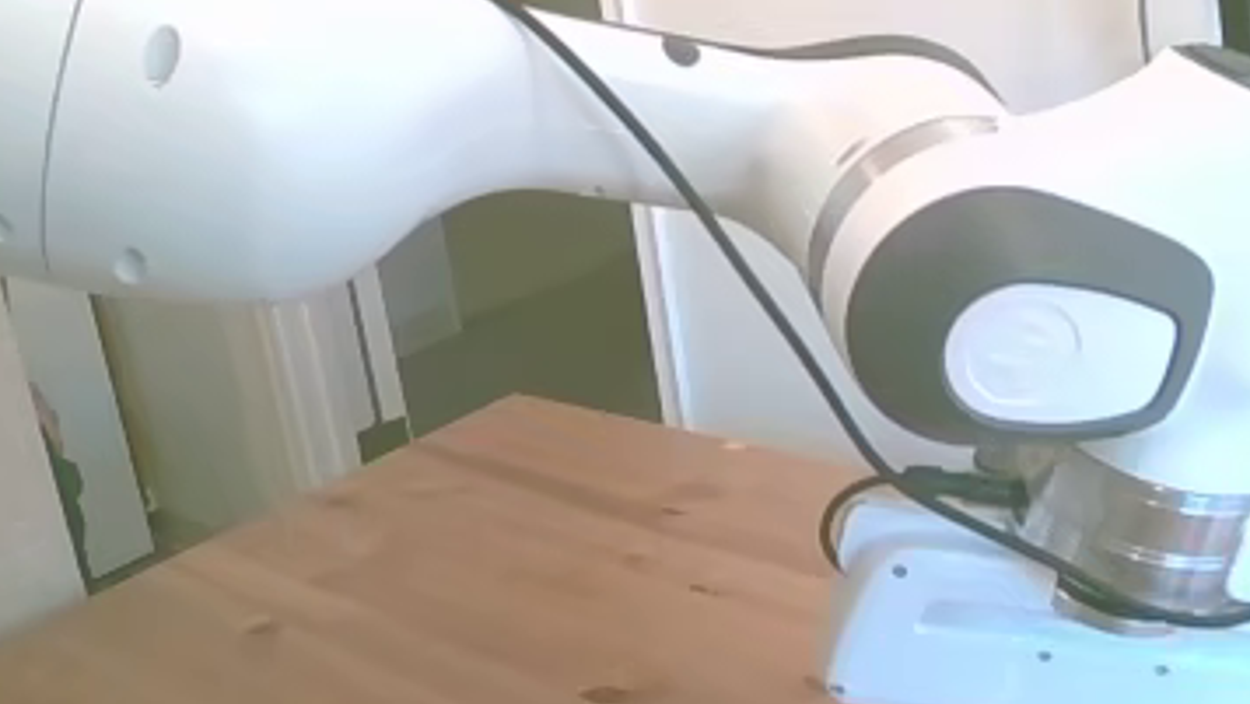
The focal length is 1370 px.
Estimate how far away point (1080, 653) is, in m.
0.494
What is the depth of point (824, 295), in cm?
42.2
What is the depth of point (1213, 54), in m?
0.419
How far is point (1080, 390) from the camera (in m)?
0.400
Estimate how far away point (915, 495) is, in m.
0.486
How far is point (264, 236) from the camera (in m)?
0.348
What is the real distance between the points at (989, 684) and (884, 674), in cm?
3.9
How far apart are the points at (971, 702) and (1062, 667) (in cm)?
3.5
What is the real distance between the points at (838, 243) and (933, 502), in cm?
12.3
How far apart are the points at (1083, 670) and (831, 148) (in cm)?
21.3
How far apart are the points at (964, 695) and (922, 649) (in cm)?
2.6
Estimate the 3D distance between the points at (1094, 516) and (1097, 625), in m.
0.062
